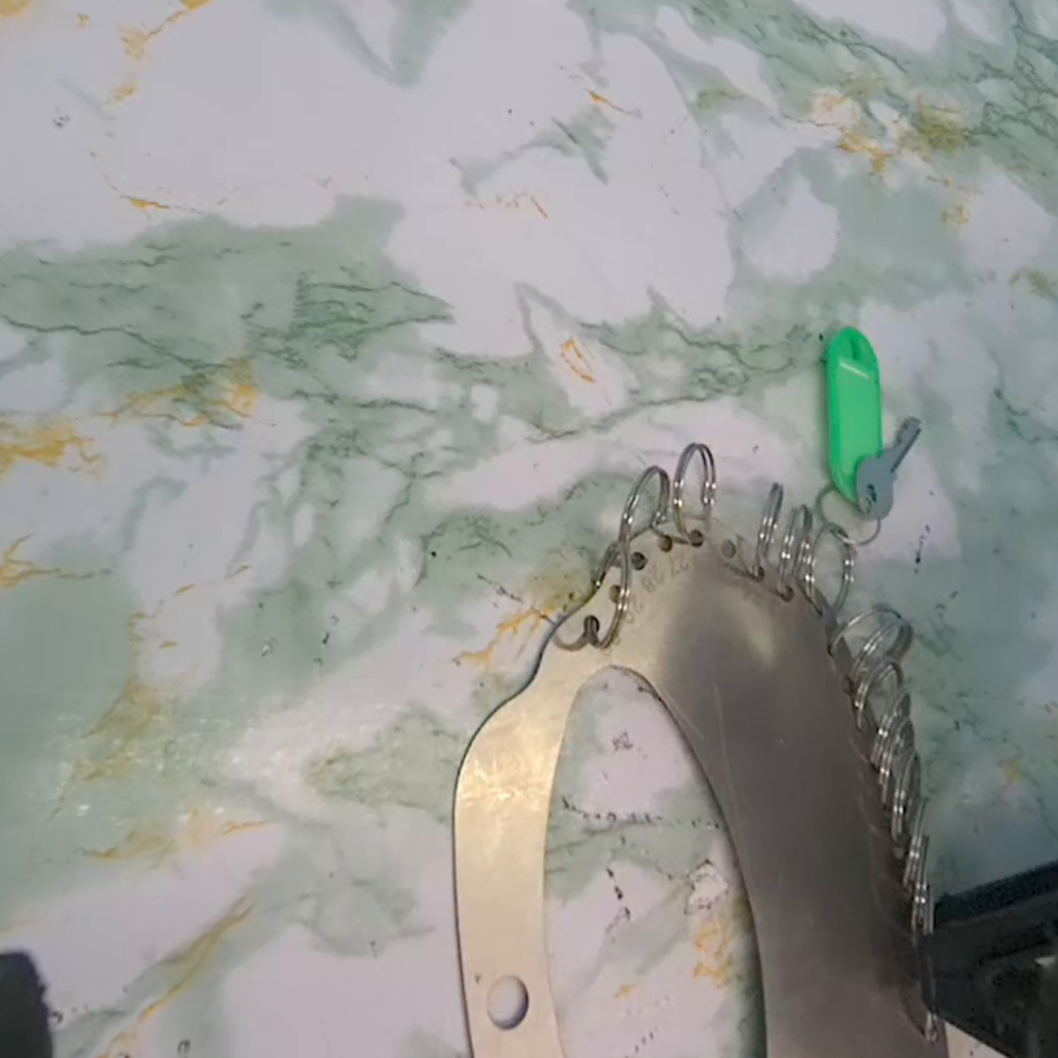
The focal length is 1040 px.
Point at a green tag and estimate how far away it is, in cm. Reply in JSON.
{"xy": [848, 362], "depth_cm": 29.6}
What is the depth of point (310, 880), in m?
0.202
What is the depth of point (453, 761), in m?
0.221
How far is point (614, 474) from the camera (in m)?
0.256
